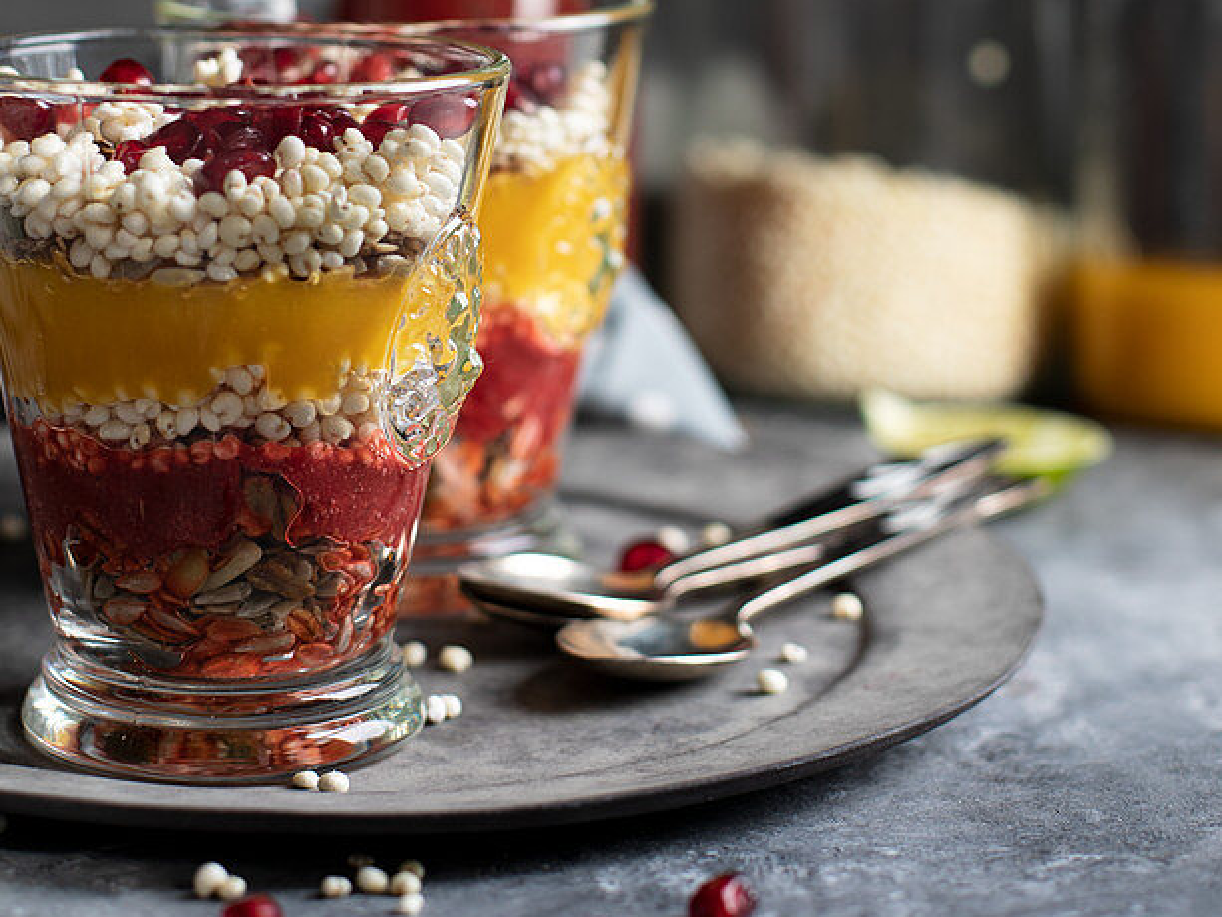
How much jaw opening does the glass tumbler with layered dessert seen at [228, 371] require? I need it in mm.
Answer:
The width of the glass tumbler with layered dessert seen at [228, 371] is 69 millimetres.
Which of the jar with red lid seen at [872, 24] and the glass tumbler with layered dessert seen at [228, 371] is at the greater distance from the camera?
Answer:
Of the jar with red lid seen at [872, 24] and the glass tumbler with layered dessert seen at [228, 371], the one sitting further away is the jar with red lid.
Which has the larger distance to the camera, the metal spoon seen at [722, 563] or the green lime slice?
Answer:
As for the metal spoon seen at [722, 563] and the green lime slice, the farther away is the green lime slice.
